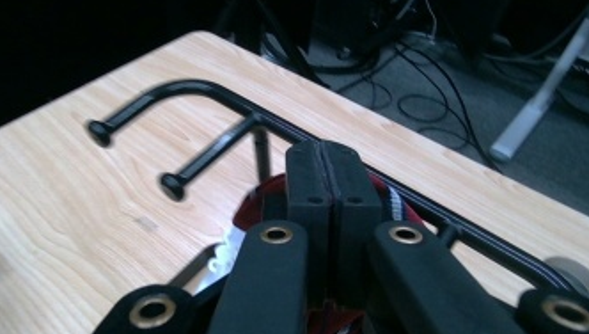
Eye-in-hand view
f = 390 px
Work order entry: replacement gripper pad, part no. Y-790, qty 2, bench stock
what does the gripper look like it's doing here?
handling a red item by a black rack

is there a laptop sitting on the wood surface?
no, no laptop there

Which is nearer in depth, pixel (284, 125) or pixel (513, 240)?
pixel (284, 125)

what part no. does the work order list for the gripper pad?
The gripper pad is listed as part no. Y-790.

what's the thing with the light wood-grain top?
a table or desk

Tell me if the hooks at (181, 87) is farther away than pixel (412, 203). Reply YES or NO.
YES.

